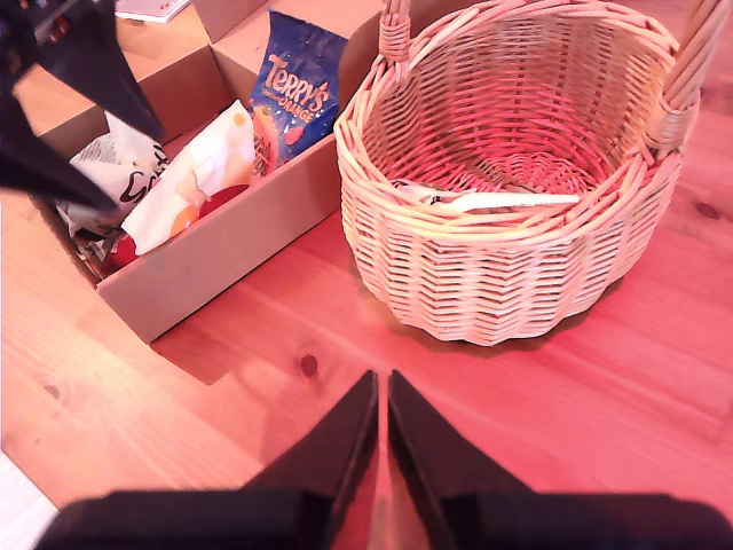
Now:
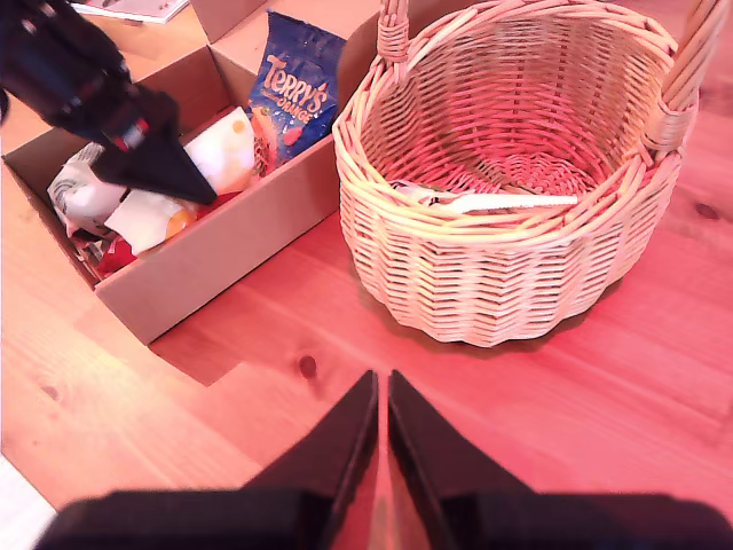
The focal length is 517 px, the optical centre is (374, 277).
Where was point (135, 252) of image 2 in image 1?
[139, 251]
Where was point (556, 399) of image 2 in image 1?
[557, 398]
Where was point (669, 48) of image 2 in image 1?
[670, 48]
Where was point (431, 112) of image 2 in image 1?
[432, 112]
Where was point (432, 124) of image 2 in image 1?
[433, 123]
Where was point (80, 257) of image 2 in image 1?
[82, 256]
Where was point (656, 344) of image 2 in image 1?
[657, 343]
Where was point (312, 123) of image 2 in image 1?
[313, 122]
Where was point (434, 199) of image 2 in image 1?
[436, 198]
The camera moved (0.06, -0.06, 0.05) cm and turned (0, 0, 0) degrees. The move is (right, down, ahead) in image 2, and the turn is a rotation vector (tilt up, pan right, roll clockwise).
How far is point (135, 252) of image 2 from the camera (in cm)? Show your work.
In image 1: (139, 251)
Lens distortion: small
With the camera's turn undone = (139, 251) rotated by (0, 0, 0) degrees = (139, 251)
Parallax in x = 139 - 135 = 4 px, too small to triangulate
Depth: about 31.5 cm
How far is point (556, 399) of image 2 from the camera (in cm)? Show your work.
In image 1: (557, 398)
Lens distortion: small
With the camera's turn undone = (557, 398) rotated by (0, 0, 0) degrees = (557, 398)
Parallax in x = 557 - 556 = 1 px, too small to triangulate
Depth: about 30.5 cm
